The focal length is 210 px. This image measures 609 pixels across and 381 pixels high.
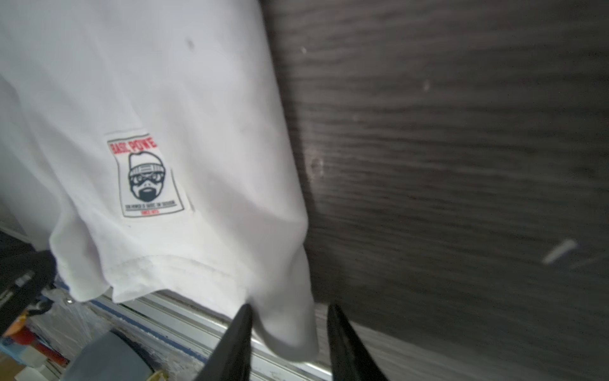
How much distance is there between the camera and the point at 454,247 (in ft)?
0.208

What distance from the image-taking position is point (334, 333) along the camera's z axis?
0.077m

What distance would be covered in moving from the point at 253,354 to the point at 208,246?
0.105 m

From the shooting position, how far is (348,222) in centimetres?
7.4

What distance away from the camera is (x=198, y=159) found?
6.9 centimetres

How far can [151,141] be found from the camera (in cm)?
7.7

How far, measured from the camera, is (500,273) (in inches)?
2.42

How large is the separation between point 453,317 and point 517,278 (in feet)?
0.081

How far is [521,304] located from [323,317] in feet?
0.239

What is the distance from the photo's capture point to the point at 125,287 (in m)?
0.126

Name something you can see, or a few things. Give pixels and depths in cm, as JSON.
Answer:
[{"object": "small printed label", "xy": [150, 174], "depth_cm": 8.3}]

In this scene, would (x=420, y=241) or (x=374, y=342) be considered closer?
(x=420, y=241)

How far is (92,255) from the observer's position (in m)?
0.128

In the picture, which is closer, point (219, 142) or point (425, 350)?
point (219, 142)

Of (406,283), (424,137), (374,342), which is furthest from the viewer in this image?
(374,342)

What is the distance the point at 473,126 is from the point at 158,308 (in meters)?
0.229

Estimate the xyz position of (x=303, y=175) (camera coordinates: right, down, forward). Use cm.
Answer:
(0.2, -0.5, 7.1)

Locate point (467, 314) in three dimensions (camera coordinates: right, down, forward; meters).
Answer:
(0.058, 0.039, 0.072)
